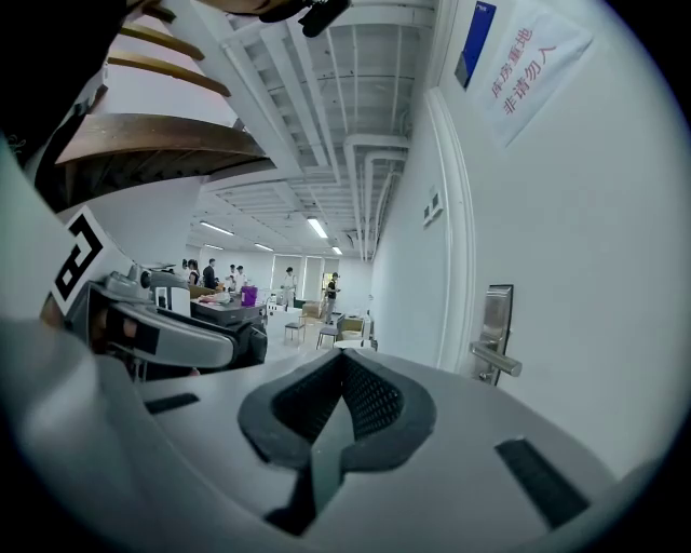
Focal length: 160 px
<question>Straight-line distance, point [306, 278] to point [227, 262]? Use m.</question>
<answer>2.46 m</answer>
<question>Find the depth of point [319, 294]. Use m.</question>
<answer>4.43 m</answer>
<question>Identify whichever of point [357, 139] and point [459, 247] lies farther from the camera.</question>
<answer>point [357, 139]</answer>
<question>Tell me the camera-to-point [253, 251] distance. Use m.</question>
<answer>4.45 m</answer>
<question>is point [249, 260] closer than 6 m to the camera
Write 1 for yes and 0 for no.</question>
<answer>1</answer>
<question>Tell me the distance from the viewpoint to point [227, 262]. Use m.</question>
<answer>4.27 m</answer>
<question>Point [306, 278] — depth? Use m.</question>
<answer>4.53 m</answer>
